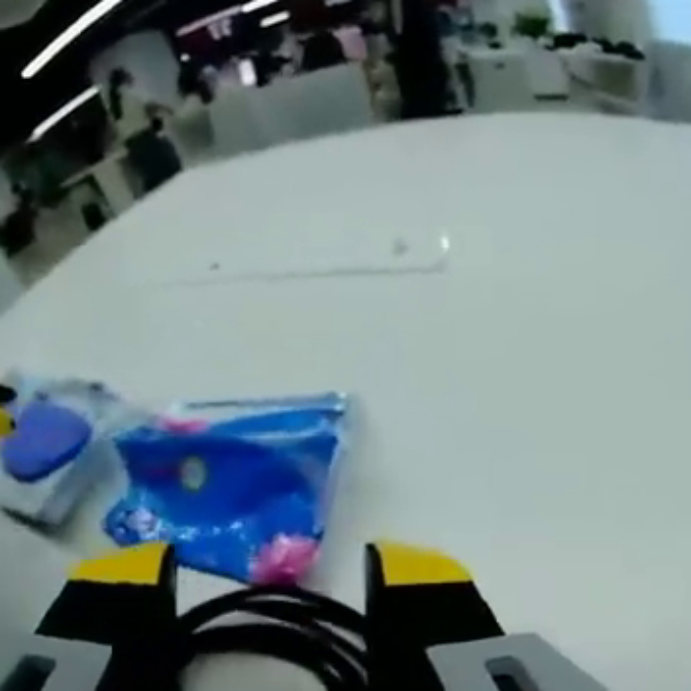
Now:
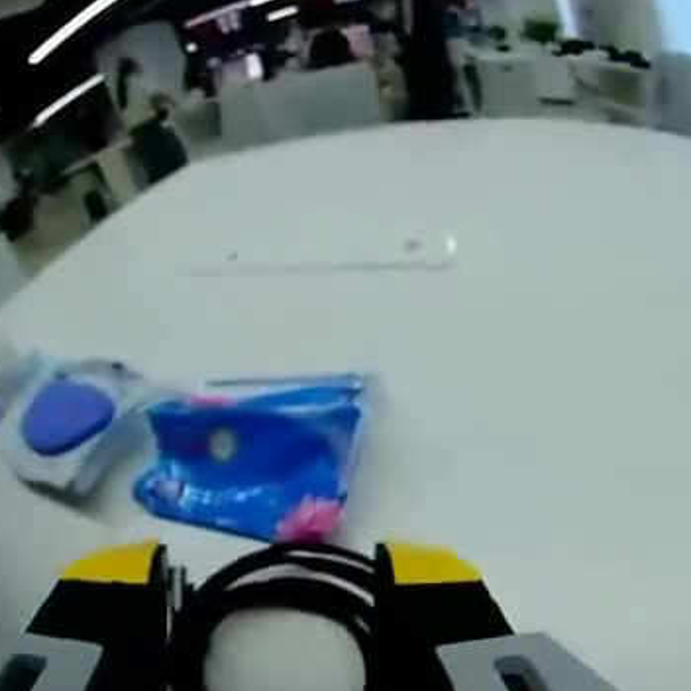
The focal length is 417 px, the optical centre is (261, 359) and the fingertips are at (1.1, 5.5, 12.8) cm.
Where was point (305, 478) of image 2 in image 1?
[278, 510]
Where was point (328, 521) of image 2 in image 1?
[302, 562]
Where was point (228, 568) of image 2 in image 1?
[198, 608]
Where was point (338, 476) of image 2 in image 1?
[314, 509]
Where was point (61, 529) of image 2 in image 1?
[38, 558]
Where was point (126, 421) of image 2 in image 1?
[99, 446]
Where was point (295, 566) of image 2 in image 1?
[265, 612]
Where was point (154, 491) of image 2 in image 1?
[124, 524]
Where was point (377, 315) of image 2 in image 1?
[363, 324]
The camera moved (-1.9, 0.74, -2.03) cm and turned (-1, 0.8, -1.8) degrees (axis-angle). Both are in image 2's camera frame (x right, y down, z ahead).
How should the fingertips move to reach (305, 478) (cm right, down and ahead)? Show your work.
Same point in image 1: (278, 510)
Lens distortion: small
With the camera's turn undone = (278, 510) rotated by (1, -0.8, 1.8) degrees = (267, 502)
Parallax in x = 267 - 305 = -38 px
Pixels from centre = 267 - 261 = 6 px
Depth = (focal length · move right - pixels from centre · move ahead) / parallax = (417 · (-1.9) - 6 · (-2.03)) / (-38) = (-792.3 - (-12.18)) / (-38) = -780.12 / (-38) = 20.5 cm
Right of the camera ≈ 2.2 cm
Down from the camera ≈ 6.1 cm
Offset = (right, down, depth) - fingertips = (2.2, 6.1, 20.5) - (1.1, 5.5, 12.8) = (1.1, 0.6, 7.7) cm
Between the fingers? no
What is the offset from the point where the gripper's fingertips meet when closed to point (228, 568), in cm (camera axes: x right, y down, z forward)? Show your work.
Same point in image 1: (198, 608)
Lens distortion: too large to triangulate
Depth ≈ 16.9 cm
Right of the camera ≈ -1.5 cm
Down from the camera ≈ 9.4 cm
Offset = (right, down, depth) - fingertips = (-1.5, 9.4, 16.9) - (1.1, 5.5, 12.8) = (-2.6, 3.9, 4.1) cm
Between the fingers? no
